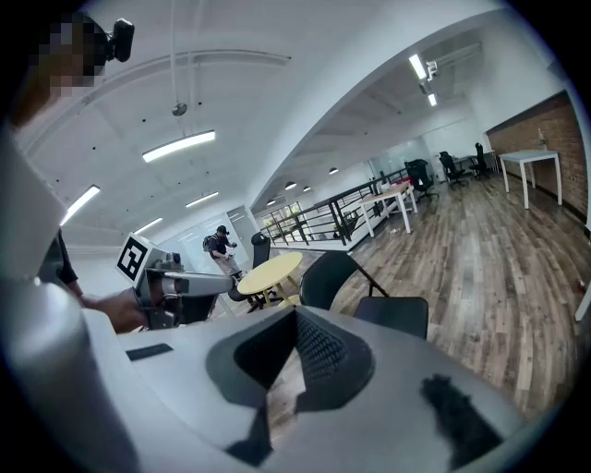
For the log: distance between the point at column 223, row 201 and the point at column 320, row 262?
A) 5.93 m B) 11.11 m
A

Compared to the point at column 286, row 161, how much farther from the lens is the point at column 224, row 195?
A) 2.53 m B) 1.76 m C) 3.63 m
A

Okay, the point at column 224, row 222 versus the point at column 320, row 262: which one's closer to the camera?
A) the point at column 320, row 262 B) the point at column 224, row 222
A

